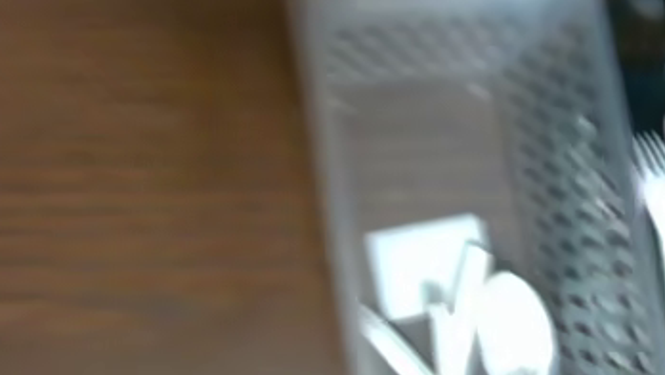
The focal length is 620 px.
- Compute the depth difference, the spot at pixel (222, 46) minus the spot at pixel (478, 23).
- In this image, the spot at pixel (222, 46) is behind the spot at pixel (478, 23) by roughly 1.8 inches.
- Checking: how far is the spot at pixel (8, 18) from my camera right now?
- The z-distance from the camera to the spot at pixel (8, 18) is 12.3 inches.
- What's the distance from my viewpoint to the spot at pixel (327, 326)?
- In this image, the depth of the spot at pixel (327, 326) is roughly 12.1 inches.
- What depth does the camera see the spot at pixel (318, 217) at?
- Seen from the camera, the spot at pixel (318, 217) lies at a depth of 12.4 inches.
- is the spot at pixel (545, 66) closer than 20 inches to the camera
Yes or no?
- yes
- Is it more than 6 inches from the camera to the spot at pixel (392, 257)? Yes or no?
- yes
